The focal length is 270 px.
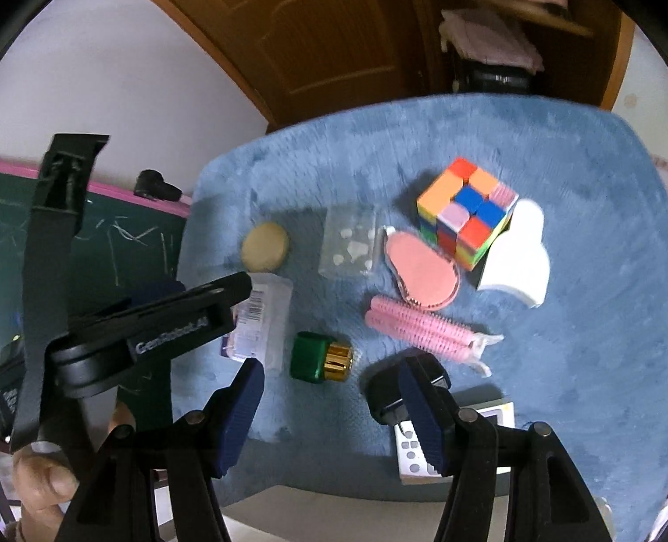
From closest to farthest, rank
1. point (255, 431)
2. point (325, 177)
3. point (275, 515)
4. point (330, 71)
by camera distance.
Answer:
point (275, 515) < point (255, 431) < point (325, 177) < point (330, 71)

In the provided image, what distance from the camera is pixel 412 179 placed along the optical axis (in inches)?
9.29

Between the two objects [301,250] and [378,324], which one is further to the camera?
[301,250]

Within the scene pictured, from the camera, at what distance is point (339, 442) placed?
7.62 inches

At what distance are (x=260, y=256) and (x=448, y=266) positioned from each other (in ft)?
0.554

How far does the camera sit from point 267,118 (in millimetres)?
1232

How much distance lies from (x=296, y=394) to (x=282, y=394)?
0.048 ft

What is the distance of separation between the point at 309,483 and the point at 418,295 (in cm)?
19.3

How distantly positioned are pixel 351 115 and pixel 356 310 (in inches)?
9.04

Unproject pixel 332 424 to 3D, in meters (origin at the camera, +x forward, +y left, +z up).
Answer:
(0.200, 0.001, -0.128)

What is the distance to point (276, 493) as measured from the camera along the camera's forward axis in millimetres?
173

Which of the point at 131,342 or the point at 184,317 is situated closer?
the point at 131,342

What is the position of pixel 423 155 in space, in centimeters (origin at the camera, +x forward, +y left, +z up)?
(23.9, -8.7, 11.4)

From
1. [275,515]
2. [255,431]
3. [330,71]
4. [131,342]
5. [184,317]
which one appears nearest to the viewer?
[131,342]

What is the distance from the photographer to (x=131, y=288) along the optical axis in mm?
373

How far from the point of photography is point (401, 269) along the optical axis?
203 millimetres

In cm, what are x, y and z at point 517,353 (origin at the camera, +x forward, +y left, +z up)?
(16.5, -14.1, -6.0)

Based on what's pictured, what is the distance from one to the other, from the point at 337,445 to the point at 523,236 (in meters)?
0.227

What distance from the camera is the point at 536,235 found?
0.167 meters

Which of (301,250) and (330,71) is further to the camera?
(330,71)

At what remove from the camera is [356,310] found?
222 millimetres

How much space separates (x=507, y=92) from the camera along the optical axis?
1.853ft

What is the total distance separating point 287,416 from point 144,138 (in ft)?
2.797
